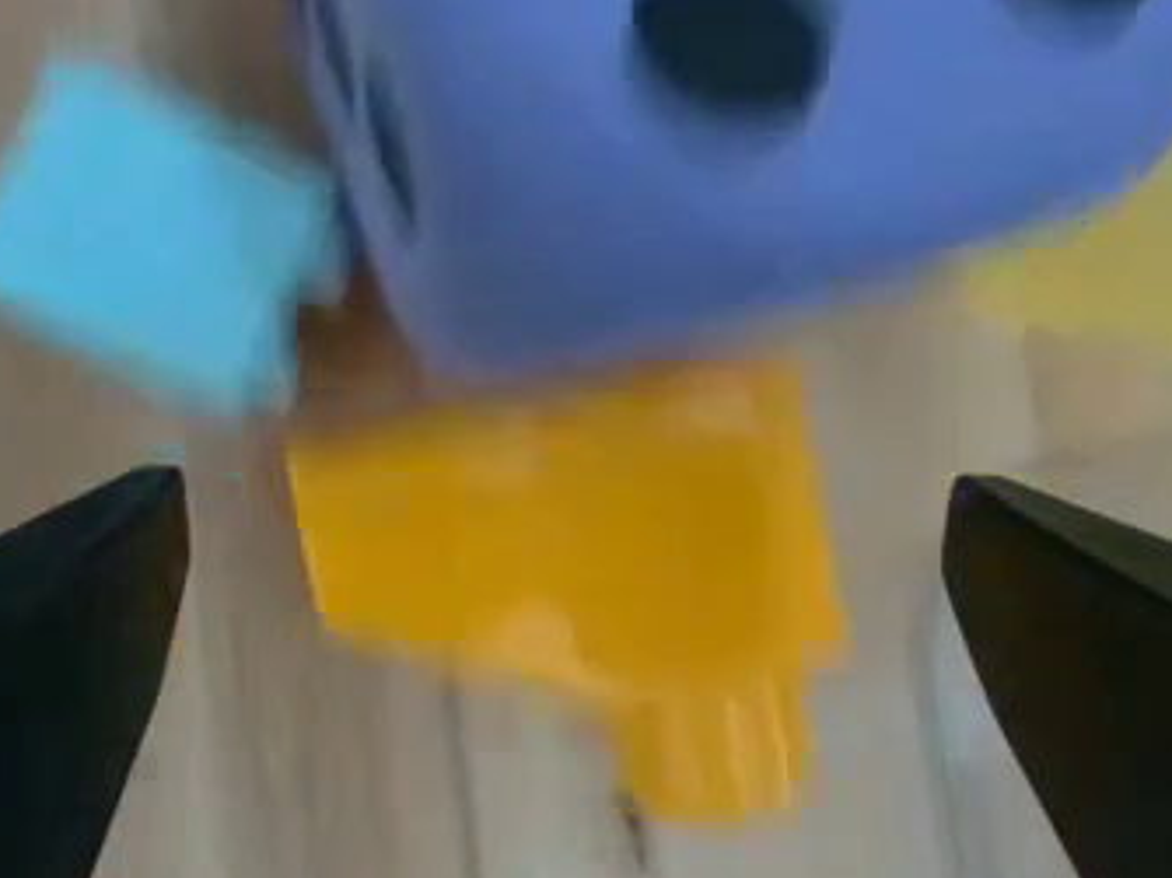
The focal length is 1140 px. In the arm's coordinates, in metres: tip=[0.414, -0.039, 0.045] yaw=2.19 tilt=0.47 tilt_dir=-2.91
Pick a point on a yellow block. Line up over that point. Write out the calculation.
Yellow block: pixel (572, 547)
Spot straight below the gripper: (513, 495)
Offset right in the picture ≈ 0.007 m
Offset up in the picture ≈ -0.006 m
Picture right, in the arm's axes = (cos(yaw), sin(yaw)) = (cos(2.19), sin(2.19)) = (-0.580, 0.814)
Picture up, in the arm's axes = (-sin(yaw), cos(yaw)) = (-0.814, -0.580)
Move = offset right × picture right + offset up × picture up = 0.007 × (-0.580, 0.814) + (-0.006) × (-0.814, -0.580) = (0.001, 0.009) m
New position = tip + move = (0.414, -0.039) + (0.001, 0.009) = (0.415, -0.030) m
Length of the move = √(0.001² + 0.009²) = 0.009 m
Lined up to begin with (within 0.02 m)? 0.009 < 0.02, so yes
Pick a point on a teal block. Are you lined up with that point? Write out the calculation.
Teal block: pixel (155, 229)
Spot straight below the gripper: (513, 495)
Offset right in the picture ≈ -0.044 m
Offset up in the picture ≈ 0.034 m
Picture right, in the arm's axes = (cos(yaw), sin(yaw)) = (cos(2.19), sin(2.19)) = (-0.580, 0.814)
Picture up, in the arm's axes = (-sin(yaw), cos(yaw)) = (-0.814, -0.580)
Move = offset right × picture right + offset up × picture up = -0.044 × (-0.580, 0.814) + 0.034 × (-0.814, -0.580) = (-0.002, -0.056) m
New position = tip + move = (0.414, -0.039) + (-0.002, -0.056) = (0.412, -0.095) m
Length of the move = √((-0.002)² + (-0.056)²) = 0.056 m
Lined up (within 0.02 m)? 0.056 ≥ 0.02, so no
